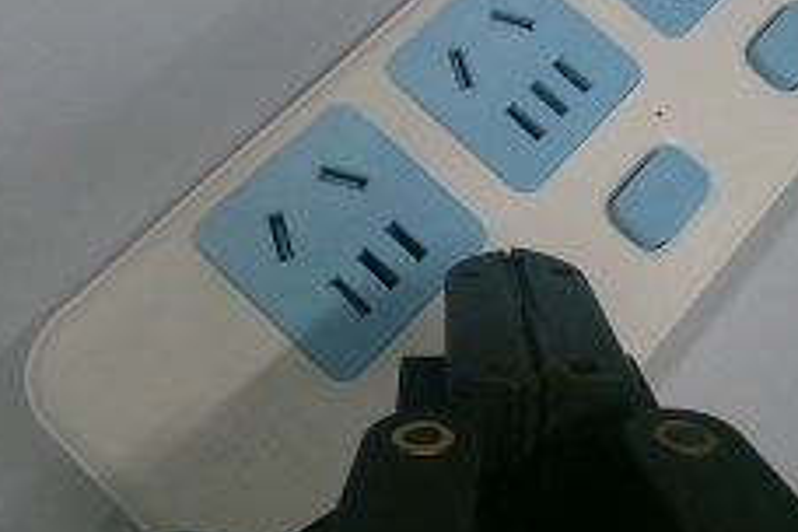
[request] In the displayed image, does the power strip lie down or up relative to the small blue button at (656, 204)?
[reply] Up.
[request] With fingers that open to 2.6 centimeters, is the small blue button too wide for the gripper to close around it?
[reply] No.
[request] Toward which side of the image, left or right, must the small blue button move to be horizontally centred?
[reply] Left.
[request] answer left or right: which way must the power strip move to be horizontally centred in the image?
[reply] Left.
